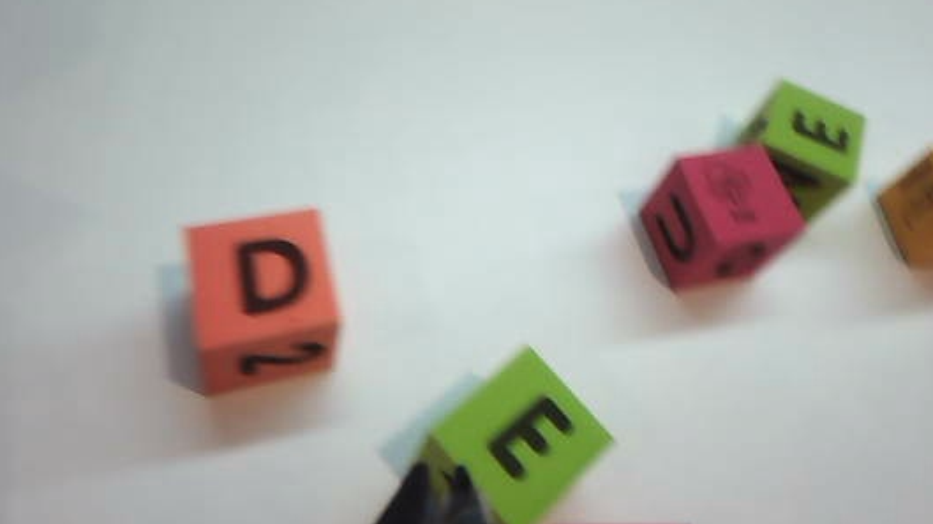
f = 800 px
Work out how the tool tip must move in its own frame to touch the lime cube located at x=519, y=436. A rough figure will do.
1 cm to the right; 14 cm down; 14 cm forward.

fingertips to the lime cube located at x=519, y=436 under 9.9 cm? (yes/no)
No.

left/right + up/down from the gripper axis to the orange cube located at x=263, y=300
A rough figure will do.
8 cm to the left; 10 cm down.

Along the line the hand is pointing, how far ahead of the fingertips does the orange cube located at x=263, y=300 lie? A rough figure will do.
17 cm.

